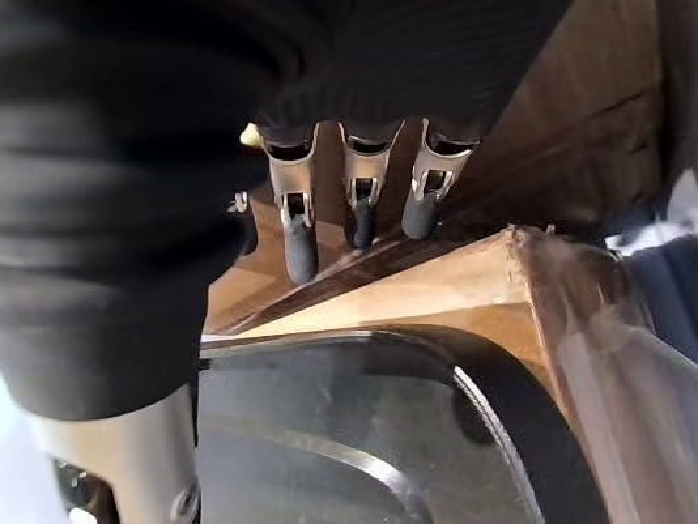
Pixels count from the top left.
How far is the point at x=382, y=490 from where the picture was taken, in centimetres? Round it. 13 centimetres
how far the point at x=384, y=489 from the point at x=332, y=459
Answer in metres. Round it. 0.02 metres
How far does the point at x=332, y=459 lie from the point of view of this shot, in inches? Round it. 6 inches
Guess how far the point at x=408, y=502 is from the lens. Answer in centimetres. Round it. 12 centimetres
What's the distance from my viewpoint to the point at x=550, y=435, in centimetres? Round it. 8 centimetres
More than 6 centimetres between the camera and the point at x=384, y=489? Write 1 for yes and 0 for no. 1
